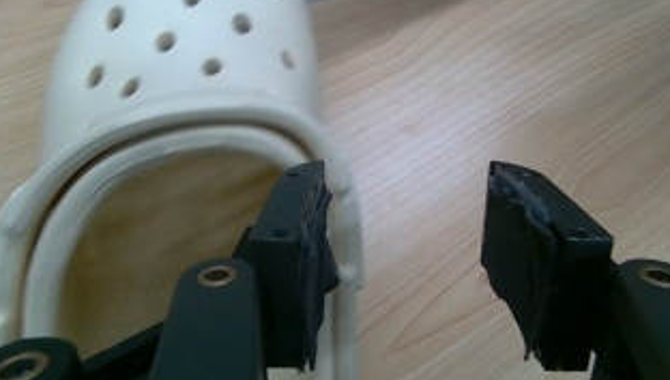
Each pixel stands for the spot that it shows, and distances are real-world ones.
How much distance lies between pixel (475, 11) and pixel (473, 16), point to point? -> about 0.4 centimetres
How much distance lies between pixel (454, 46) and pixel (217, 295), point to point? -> about 22.3 centimetres
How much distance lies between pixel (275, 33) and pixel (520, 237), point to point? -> about 11.6 centimetres
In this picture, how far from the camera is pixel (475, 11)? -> about 26.5 centimetres
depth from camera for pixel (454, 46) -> about 25.3 centimetres
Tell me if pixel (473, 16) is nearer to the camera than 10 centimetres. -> nope
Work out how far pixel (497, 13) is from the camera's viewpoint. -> about 26.6 centimetres
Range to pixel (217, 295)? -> about 6.9 centimetres
